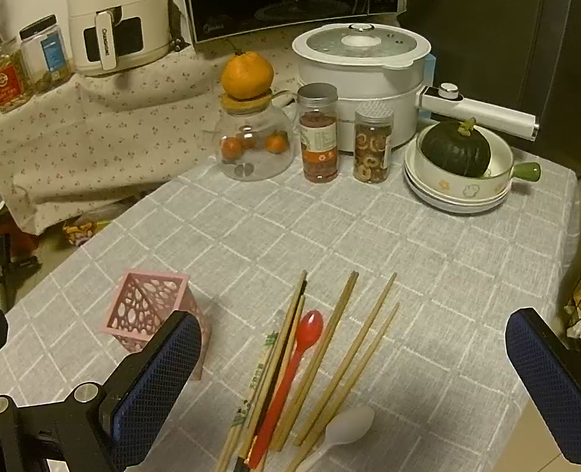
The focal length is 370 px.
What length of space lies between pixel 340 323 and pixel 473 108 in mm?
395

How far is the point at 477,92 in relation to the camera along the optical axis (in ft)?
2.505

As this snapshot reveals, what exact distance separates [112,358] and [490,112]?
0.642 m

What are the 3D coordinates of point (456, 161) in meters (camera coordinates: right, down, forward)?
(0.218, -0.098, 0.446)

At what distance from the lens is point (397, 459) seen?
293 mm

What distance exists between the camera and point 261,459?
1.006 ft

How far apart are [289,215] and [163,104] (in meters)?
0.426

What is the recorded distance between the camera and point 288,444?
31.8 cm

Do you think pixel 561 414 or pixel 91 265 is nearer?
pixel 561 414

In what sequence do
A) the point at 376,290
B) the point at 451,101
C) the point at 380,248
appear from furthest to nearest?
the point at 451,101 → the point at 380,248 → the point at 376,290

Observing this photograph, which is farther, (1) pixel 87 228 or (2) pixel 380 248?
(1) pixel 87 228

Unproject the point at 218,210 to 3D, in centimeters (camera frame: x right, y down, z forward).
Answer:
(-11.1, -3.8, 55.7)

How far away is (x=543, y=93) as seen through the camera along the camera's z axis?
1.869 ft

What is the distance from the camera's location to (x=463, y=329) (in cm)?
37.7

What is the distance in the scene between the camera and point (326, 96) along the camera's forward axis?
480 millimetres

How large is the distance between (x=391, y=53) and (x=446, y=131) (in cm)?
16.3

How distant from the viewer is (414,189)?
51.4 centimetres

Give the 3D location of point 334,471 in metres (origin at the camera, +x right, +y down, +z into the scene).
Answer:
(0.031, 0.221, 0.294)

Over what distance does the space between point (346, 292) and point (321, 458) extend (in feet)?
0.639

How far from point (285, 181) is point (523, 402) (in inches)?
18.09

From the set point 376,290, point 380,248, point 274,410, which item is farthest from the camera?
point 380,248

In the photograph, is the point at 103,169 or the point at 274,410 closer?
the point at 274,410

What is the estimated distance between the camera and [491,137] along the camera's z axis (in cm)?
49.7
